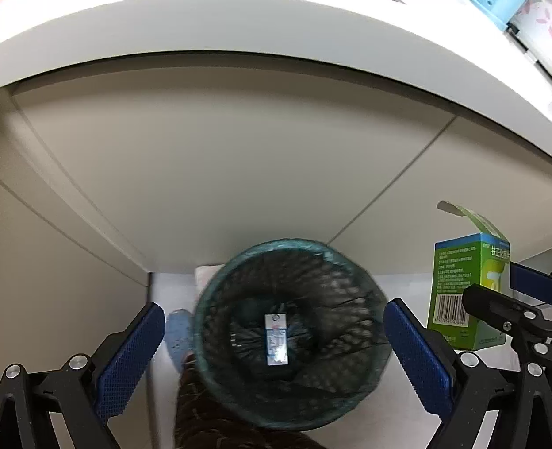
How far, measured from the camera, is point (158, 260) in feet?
1.960

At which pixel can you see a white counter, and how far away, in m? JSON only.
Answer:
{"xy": [230, 15], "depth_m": 0.105}

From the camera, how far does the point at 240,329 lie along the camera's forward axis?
532mm

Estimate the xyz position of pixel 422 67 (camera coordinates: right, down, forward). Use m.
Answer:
(0.091, -0.098, 0.130)

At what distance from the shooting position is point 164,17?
0.328 ft

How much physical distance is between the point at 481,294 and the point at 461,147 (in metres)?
0.180

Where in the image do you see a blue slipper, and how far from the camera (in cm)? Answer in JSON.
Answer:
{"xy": [180, 334], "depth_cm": 71.5}

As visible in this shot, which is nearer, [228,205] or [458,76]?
[458,76]

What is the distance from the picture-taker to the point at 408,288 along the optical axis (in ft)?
3.026

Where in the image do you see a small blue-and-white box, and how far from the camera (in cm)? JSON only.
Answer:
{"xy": [276, 341], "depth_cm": 52.1}

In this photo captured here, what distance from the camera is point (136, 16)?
0.095m

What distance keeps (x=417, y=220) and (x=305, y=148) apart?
0.266 meters

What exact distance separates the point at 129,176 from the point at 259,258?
0.724ft

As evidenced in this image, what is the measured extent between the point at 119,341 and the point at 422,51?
0.203 m

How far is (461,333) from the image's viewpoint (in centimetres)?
12.9

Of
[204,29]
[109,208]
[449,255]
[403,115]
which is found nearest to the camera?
[204,29]

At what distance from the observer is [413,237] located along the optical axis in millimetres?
482

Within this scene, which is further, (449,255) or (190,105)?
(190,105)

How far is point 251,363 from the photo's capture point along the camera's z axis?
499 millimetres

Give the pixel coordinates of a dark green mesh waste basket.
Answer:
[319,420]

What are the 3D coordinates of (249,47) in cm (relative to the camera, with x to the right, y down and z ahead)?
(-1.4, -9.6, 12.5)
